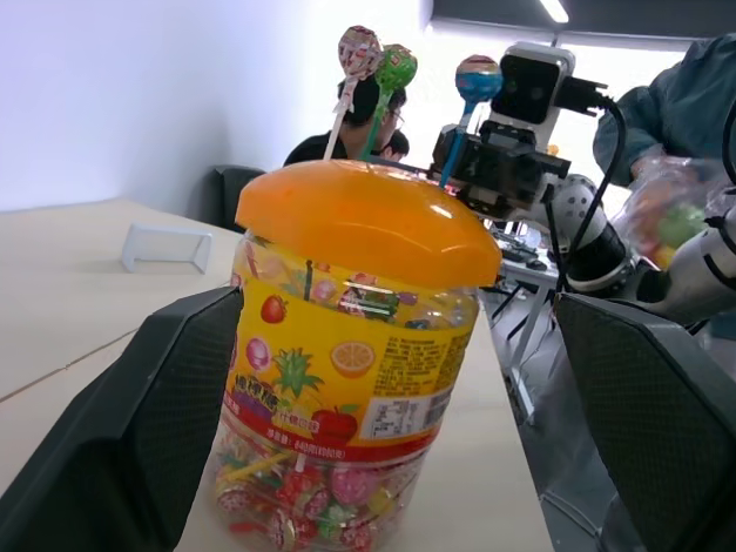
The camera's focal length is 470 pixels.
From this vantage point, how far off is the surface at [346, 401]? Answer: The camera is 20.7 centimeters from the surface at [346, 401].
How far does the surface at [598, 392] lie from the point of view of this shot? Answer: 8.4 centimeters from the camera.
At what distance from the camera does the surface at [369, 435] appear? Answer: Around 21.4 centimeters.
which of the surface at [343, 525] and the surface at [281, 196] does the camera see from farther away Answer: It's the surface at [343, 525].
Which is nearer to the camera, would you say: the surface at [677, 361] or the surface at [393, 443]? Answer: The surface at [677, 361] is closer.
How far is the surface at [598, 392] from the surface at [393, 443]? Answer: About 15.0 centimeters, straight-line.
